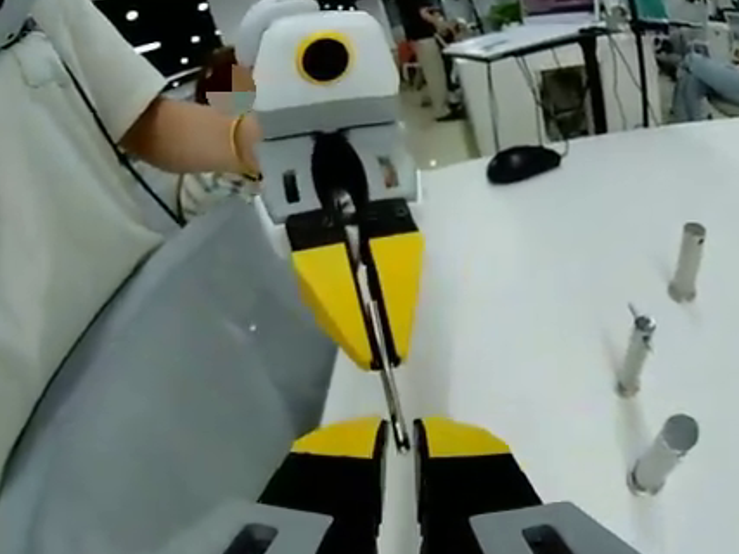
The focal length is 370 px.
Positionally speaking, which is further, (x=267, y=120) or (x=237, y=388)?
(x=237, y=388)

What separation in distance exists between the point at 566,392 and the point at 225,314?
26.4 cm

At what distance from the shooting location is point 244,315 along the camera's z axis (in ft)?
0.982

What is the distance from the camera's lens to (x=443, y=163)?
98.79 inches

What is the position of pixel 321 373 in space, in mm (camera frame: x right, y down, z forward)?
(-45, 89, 329)

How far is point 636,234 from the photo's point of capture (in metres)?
0.291

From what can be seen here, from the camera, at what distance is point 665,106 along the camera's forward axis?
1690 mm

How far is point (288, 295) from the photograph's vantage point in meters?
0.341

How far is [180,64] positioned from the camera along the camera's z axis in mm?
3788

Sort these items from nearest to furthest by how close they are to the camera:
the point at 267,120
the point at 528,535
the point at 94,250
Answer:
the point at 528,535 → the point at 267,120 → the point at 94,250

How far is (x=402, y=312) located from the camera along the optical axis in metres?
0.122

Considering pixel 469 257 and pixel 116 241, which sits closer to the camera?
pixel 116 241

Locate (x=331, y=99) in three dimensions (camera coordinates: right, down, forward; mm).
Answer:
(-20, -88, 167)

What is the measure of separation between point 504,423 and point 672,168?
41.1cm

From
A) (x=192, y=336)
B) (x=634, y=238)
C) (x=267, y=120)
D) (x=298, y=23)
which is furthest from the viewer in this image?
(x=634, y=238)

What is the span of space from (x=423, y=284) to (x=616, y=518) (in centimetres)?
26.7

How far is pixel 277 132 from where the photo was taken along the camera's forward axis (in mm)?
176

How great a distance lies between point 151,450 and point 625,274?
1.297 ft

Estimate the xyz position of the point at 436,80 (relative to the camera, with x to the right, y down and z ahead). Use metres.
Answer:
(0.646, -1.920, 3.181)

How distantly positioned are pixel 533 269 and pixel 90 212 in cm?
37.1

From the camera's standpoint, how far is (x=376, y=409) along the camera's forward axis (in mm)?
258

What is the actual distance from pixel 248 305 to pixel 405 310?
21.7 centimetres

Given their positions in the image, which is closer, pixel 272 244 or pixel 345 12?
pixel 345 12
